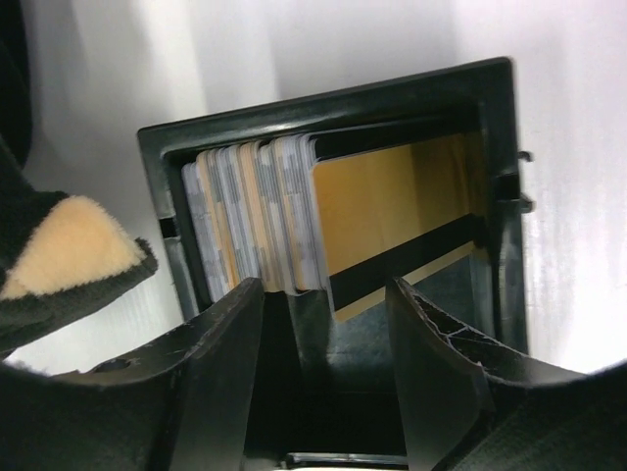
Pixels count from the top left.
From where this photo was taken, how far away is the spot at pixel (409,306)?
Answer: Approximately 10.9 cm.
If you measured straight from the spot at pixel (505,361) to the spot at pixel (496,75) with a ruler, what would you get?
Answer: Approximately 9.4 cm.
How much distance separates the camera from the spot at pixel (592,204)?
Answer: Approximately 18.3 cm.
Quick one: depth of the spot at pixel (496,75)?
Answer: Approximately 13.0 cm.
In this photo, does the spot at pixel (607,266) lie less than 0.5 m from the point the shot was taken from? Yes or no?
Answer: Yes.
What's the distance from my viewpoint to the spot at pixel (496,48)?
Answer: Approximately 17.8 cm.
